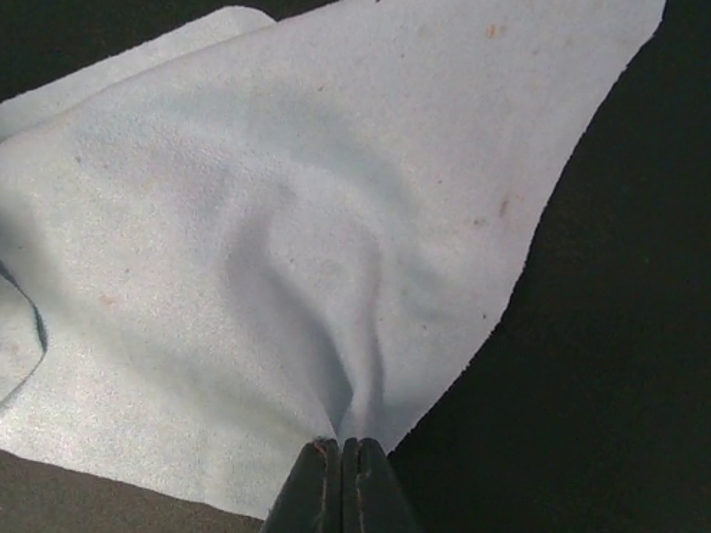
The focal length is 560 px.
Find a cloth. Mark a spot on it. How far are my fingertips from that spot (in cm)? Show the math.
Where the fingertips would meet: pixel (340, 471), depth ≈ 9.6 cm
Cloth: pixel (273, 232), depth ≈ 9.9 cm
Forward = object depth - fingertip depth = 9.9 - 9.6 = 0.3 cm
Right of the fingertips ≈ -1.2 cm
Down from the fingertips ≈ -4.1 cm
Straight-line distance = √(forward² + right² + down²) = √(0.3² + (-1.2)² + (-4.1)²) = 4.3 cm
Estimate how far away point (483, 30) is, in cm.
9.1
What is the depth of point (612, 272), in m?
0.092
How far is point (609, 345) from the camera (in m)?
0.092
